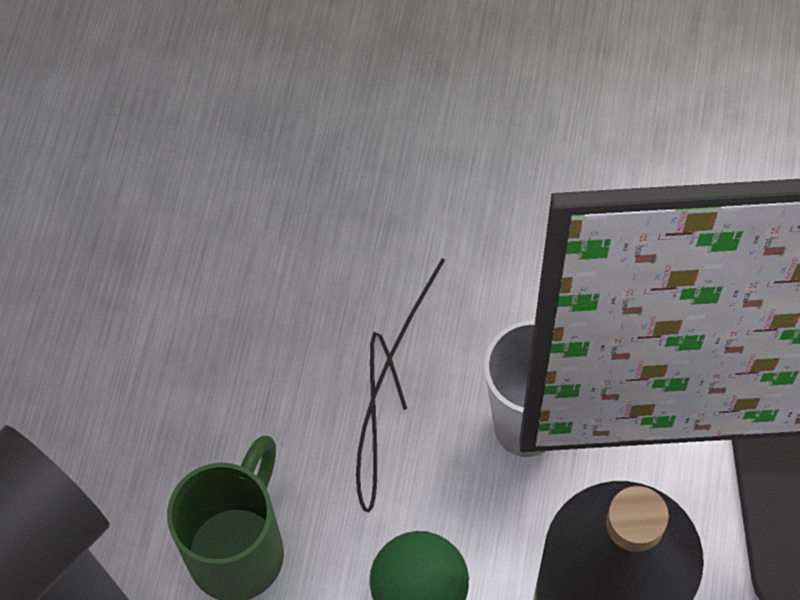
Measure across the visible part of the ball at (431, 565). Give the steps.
Actual size ≈ 6.2 cm
Opposite edges: (372, 565), (466, 565)
Size in pixels = 466 − 372 = 94 px
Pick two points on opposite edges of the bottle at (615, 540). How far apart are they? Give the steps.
Actual size ≈ 8.4 cm
Opposite edges: (545, 540), (700, 540)
Size in pixels = 700 − 545 = 155 px
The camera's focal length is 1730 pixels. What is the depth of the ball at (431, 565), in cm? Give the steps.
Depth = focal length × actual size / size in pixels = 1730 × 6.2 / 94 = 114.1 cm
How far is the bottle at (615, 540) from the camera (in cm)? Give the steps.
Depth = focal length × actual size / size in pixels = 1730 × 8.4 / 155 = 93.8 cm
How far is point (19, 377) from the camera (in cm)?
125.5
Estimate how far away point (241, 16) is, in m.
1.378
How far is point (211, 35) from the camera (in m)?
1.371
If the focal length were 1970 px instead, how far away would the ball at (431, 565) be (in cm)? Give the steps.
Depth = focal length × actual size / size in pixels = 1970 × 6.2 / 94 = 129.9 cm
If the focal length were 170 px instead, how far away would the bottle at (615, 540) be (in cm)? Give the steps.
Depth = focal length × actual size / size in pixels = 170 × 8.4 / 155 = 9.2 cm
